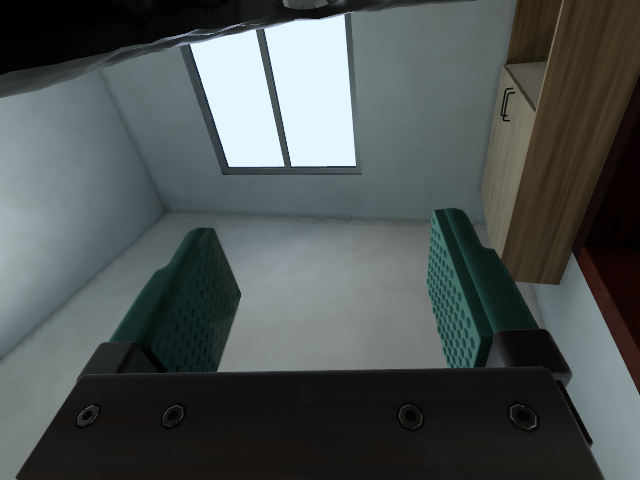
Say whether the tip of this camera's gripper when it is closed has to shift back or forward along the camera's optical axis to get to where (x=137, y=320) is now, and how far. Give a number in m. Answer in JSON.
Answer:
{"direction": "back", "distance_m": 0.040}

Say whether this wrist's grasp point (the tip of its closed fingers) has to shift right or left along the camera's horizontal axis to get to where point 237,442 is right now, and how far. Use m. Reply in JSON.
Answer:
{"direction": "left", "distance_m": 0.016}

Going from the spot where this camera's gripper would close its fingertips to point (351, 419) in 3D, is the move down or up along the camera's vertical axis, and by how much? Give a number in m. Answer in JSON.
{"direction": "down", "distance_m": 0.024}

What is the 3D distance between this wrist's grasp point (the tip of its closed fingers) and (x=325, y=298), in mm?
2241

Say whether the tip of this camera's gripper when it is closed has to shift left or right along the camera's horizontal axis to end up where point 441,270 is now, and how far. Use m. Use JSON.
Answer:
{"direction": "right", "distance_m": 0.036}

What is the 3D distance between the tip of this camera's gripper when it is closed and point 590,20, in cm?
153.0

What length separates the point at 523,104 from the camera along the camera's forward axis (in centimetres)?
152.7

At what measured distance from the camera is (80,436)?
6.2 cm

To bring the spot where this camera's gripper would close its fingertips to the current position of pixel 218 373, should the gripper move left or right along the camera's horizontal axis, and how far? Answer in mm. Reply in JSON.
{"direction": "left", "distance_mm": 23}

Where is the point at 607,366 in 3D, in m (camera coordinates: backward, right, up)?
(-1.281, 1.100, -0.484)

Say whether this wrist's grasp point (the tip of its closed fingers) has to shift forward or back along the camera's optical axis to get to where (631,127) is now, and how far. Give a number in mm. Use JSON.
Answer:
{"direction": "forward", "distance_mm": 1061}

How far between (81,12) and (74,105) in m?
3.33

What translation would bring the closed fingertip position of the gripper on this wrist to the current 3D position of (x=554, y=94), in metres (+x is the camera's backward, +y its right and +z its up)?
(-1.140, 0.888, 0.559)

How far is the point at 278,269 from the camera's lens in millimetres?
2654

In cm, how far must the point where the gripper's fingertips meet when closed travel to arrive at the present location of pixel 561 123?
159.5

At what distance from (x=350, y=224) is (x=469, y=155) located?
1106 millimetres

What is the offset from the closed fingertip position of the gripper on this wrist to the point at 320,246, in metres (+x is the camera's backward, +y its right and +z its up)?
(-2.688, 0.002, -0.048)

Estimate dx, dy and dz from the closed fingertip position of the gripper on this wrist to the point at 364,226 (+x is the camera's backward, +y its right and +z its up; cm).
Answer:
(-283.4, 39.2, 12.6)

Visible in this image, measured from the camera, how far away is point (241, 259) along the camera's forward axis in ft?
9.26

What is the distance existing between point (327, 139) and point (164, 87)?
1.42 metres
